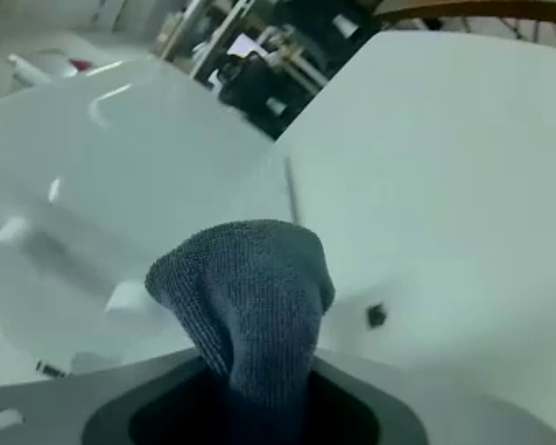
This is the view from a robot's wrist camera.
Operator: Is the dark blue cloth at pixel (x=247, y=304) nearer to the point the photo was taken from than the surface at (x=234, y=84)? (yes/no)
Robot: yes
Operator: Is the surface at (x=201, y=257) nearer to the point the photo was taken from than the surface at (x=104, y=393)? (yes/no)
Robot: no
Operator: Is the surface at (x=63, y=310) nearer to the point the photo was taken from than the surface at (x=204, y=345)? (yes/no)
Robot: no
Operator: How long would a straight line from the surface at (x=280, y=304) to the dark blue cloth at pixel (x=247, y=304) be? Tell me briefly.
Robot: I get 1.1cm.
Operator: Find the distance between the surface at (x=222, y=234) and the camera. Tell me briefly.
Robot: Looks like 8.3cm.
